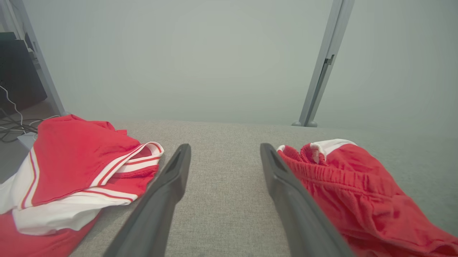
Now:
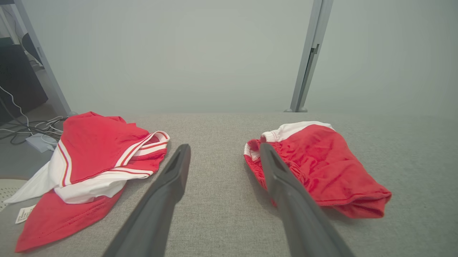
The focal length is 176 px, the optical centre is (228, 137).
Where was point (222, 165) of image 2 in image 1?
[226, 190]
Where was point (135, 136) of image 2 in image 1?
[122, 147]
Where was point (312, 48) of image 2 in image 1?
[327, 59]
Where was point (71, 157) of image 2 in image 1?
[40, 170]
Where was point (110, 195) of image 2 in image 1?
[77, 228]
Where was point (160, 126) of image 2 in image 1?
[155, 135]
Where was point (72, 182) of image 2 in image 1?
[34, 203]
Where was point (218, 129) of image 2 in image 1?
[222, 142]
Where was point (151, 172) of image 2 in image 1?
[135, 196]
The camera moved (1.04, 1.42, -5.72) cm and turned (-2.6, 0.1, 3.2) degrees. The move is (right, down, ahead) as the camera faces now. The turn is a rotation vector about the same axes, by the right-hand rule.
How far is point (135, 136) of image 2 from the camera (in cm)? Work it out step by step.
In image 1: (122, 147)
Lens distortion: small
With the camera's turn undone = (122, 147) rotated by (2.6, -0.1, -3.2) degrees = (122, 145)
Shift in x = 122 - 135 = -13 px
Pixels from centre = 122 - 228 = -106 px
Depth = (focal length * move right - pixels from centre * move ahead) / shift = (176 * 1.04 - (-106) * (-5.72)) / (-13) = (183.04 - 606.32) / (-13) = -423.28 / (-13) = 32.6 cm
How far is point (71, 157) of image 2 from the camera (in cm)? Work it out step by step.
In image 1: (40, 170)
Lens distortion: too large to triangulate
Depth by eye: about 27.7 cm
